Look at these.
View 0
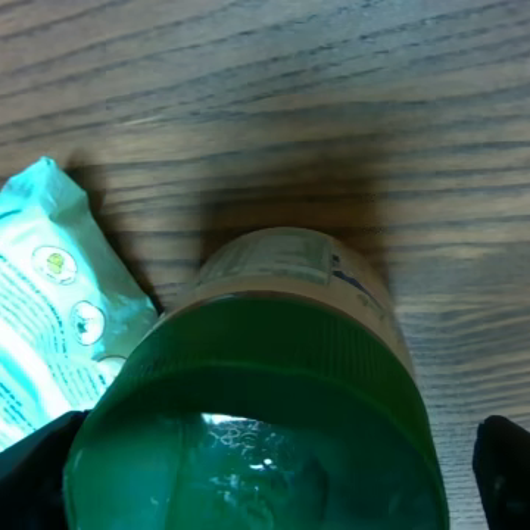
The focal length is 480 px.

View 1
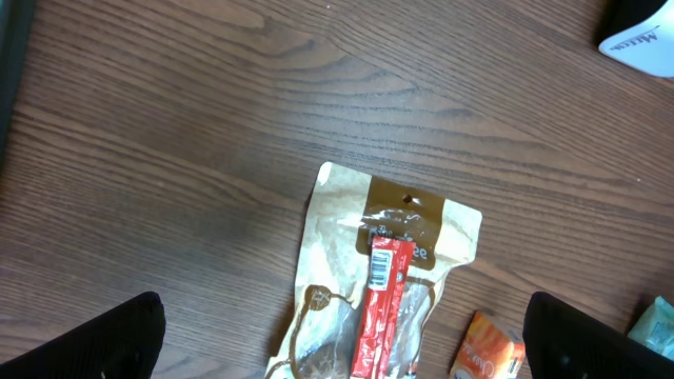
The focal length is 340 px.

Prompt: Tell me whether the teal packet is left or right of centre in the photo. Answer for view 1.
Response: right

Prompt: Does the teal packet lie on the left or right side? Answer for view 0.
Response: left

